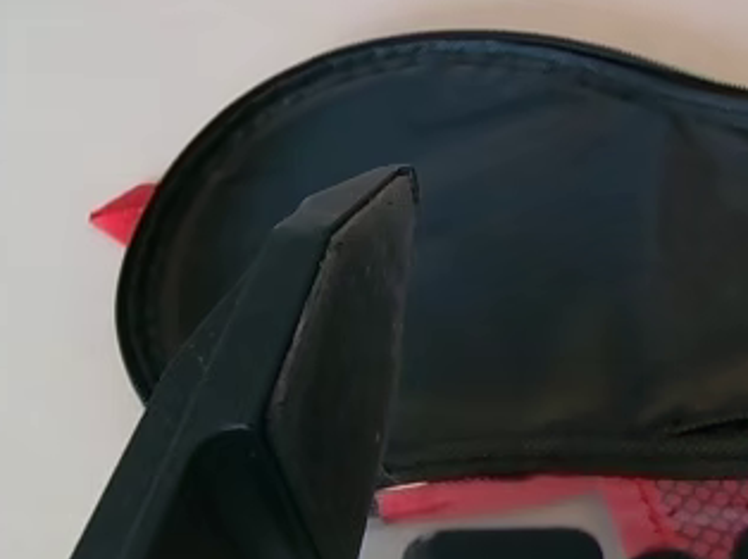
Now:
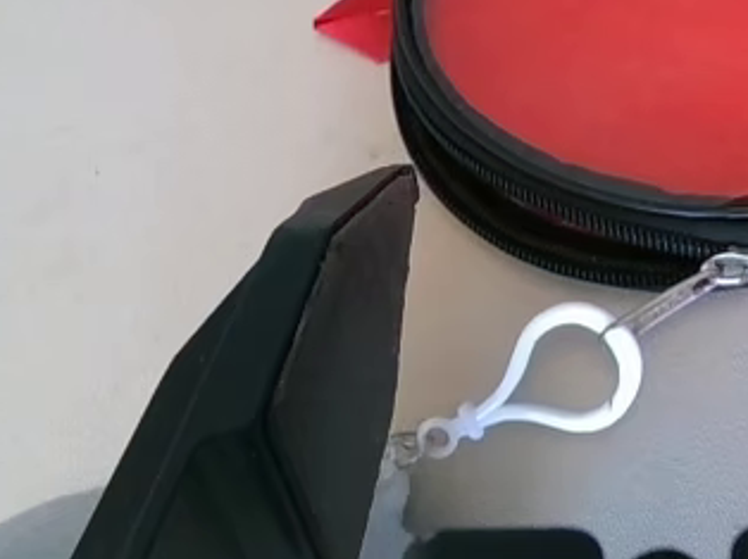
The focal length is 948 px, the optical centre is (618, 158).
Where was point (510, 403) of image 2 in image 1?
out of view
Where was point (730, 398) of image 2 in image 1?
out of view
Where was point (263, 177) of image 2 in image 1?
hidden
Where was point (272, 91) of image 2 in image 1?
hidden
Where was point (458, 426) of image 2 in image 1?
out of view
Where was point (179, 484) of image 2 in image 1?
on the gripper
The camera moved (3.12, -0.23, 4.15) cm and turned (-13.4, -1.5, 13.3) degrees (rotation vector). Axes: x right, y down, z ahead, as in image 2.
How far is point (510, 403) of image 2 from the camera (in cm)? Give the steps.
In image 1: out of view, so can't triangulate
Depth by eye ~ 19.1 cm
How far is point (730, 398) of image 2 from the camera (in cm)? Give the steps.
In image 1: out of view, so can't triangulate
Depth by eye ~ 18.5 cm
